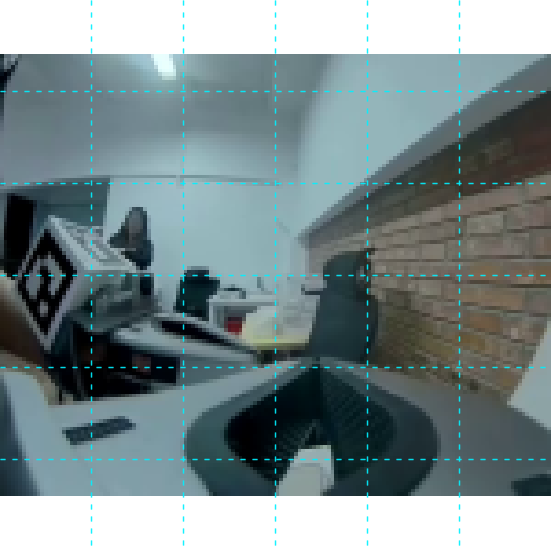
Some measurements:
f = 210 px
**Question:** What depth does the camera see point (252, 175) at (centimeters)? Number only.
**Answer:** 245.3

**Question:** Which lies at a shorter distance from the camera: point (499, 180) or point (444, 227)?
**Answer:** point (499, 180)

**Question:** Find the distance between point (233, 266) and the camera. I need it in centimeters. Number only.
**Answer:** 250.1

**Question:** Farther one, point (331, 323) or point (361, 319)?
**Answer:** point (331, 323)

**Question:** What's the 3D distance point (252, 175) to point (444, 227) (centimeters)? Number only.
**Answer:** 240.3

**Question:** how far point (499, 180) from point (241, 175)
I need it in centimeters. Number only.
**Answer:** 257.0

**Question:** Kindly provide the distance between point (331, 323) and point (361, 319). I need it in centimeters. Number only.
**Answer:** 21.1

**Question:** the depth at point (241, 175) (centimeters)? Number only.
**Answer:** 244.4

